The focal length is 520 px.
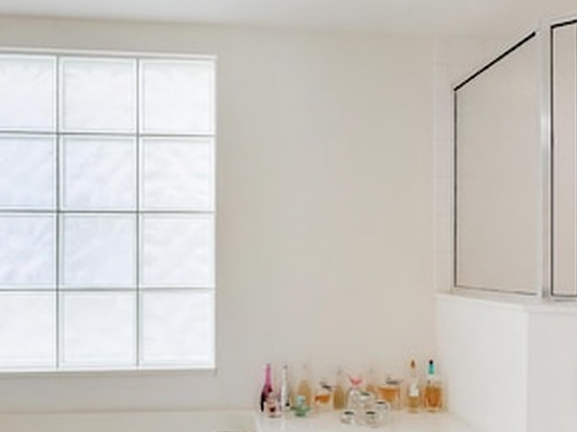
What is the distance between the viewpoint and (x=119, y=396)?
6.29 ft

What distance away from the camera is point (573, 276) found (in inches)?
59.4

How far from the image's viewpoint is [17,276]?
6.53ft

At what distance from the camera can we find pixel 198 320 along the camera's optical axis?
2.08 m

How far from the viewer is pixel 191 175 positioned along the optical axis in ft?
7.00

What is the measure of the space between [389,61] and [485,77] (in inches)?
15.6

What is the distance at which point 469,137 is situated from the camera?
6.82ft

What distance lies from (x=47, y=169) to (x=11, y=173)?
0.45 ft

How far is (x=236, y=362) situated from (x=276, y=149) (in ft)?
2.80

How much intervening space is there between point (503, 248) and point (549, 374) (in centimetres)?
48

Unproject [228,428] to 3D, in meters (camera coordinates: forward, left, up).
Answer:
(1.93, 0.24, -0.83)

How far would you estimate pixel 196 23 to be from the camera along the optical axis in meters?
2.10

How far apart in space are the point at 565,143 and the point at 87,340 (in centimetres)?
180

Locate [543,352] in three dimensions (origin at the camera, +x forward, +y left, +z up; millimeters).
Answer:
(1454, -715, -393)

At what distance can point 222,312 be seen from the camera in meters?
2.00

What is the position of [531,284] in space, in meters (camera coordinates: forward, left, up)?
(1.58, -0.73, -0.22)

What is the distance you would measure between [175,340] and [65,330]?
43 cm

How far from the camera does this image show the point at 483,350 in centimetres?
172
